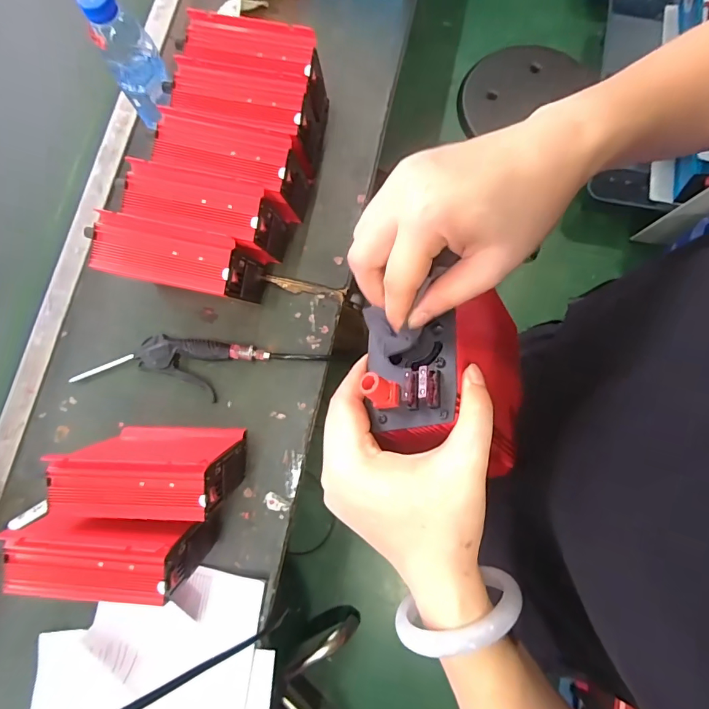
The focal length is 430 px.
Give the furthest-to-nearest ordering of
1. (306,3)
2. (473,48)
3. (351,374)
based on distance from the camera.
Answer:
(473,48) → (306,3) → (351,374)

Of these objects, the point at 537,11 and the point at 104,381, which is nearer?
the point at 104,381

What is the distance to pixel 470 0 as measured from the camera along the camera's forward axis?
154.3cm

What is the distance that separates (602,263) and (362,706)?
1.454 m

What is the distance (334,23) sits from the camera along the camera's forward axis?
2.373 feet

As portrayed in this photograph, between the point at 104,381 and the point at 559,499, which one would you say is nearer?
the point at 559,499

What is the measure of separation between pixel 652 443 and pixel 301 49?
579 mm

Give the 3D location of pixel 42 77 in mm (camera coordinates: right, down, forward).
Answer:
(-670, -595, 932)

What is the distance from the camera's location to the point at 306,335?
24.59 inches

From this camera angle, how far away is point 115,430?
0.612m

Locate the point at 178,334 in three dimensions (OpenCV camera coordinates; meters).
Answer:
(-0.256, -0.029, 0.633)

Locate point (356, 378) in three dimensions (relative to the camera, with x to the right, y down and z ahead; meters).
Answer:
(0.001, 0.015, 0.270)

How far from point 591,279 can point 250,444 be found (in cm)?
125.9

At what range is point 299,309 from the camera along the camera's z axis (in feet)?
2.078

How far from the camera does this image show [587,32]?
4.913 feet

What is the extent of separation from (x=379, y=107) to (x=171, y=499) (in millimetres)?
642

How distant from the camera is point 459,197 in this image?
0.201 metres

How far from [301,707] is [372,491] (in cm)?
120.2

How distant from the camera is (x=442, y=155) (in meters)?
0.224

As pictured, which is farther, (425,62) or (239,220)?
(425,62)

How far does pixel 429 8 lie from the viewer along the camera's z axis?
149.2 cm

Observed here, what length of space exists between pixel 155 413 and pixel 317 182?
1.384 ft

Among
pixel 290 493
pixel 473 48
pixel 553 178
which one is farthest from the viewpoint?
pixel 473 48
